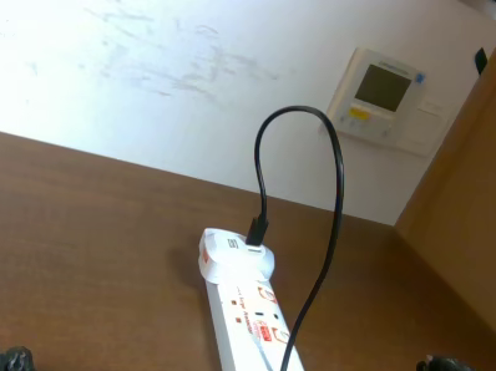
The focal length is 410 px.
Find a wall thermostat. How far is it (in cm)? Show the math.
Pixel: (376, 103)
Opposite edges: (375, 142), (407, 65)
Span in pixels = √((407 − 375)² + (142 − 65)²) = 83 px
Physical span ≈ 12.6 cm
Distance from the camera = focal length × physical span / span in pixels = 410 × 12.6 / 83 = 62.2 cm
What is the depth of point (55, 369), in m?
0.278
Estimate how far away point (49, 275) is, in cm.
35.2
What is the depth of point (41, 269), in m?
0.355
